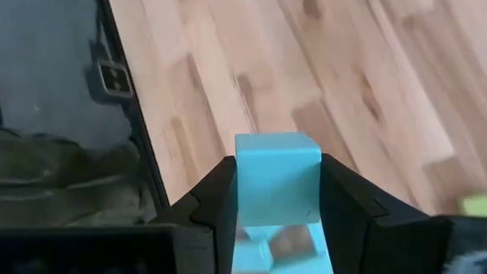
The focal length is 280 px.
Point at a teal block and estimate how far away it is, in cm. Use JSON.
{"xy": [278, 158], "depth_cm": 9.4}
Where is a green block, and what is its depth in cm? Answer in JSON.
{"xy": [483, 205], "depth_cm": 24.4}
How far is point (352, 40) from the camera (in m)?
0.300
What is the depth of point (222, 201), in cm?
7.0
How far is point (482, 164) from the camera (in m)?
0.258
